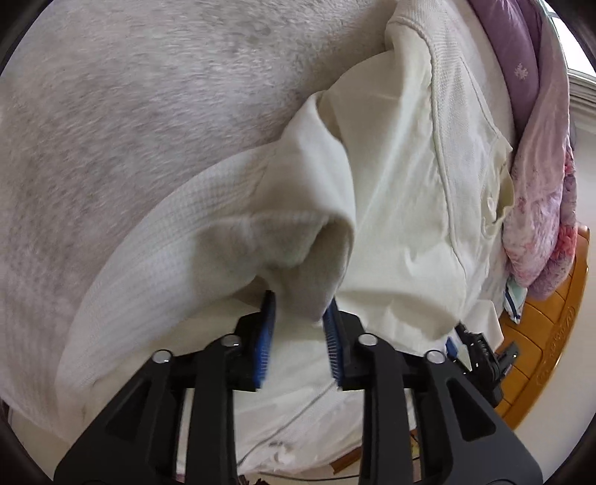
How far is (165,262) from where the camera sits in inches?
3.92

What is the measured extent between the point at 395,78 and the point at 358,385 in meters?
0.142

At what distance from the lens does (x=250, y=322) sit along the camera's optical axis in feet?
0.307

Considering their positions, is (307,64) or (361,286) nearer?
(307,64)

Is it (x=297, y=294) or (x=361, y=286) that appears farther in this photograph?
(x=361, y=286)

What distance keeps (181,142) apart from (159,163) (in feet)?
0.052

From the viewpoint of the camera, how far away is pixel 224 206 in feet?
0.347

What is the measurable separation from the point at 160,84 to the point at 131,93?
0.015 m

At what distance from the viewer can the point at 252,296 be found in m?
0.123

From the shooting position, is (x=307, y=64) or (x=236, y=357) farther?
(x=307, y=64)

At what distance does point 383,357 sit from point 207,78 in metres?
0.137

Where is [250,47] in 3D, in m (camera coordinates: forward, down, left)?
(0.084, -0.100, 0.025)

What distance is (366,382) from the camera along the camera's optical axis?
0.064 metres

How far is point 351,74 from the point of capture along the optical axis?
0.103m

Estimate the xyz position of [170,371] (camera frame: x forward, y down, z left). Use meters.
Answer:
(0.059, 0.045, 0.043)

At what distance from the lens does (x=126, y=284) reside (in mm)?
94

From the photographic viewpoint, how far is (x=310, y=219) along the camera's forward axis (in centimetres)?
8.7

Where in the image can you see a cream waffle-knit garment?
[402, 179]
